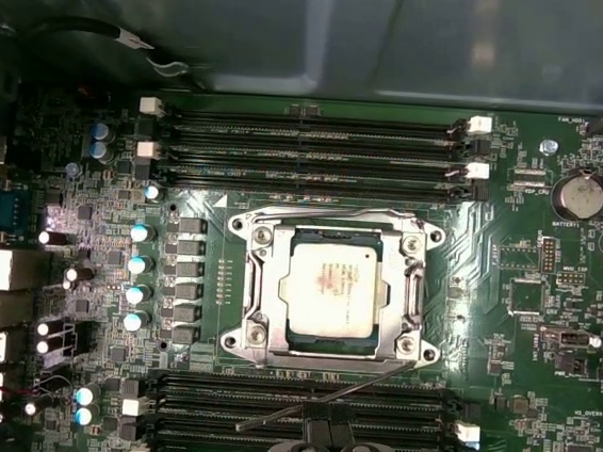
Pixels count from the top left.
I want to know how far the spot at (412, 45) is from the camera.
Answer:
Around 15.5 centimetres
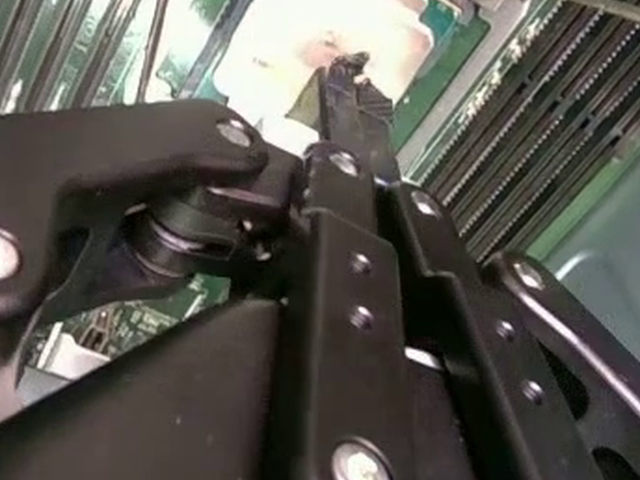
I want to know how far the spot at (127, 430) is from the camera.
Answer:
Around 6.7 centimetres
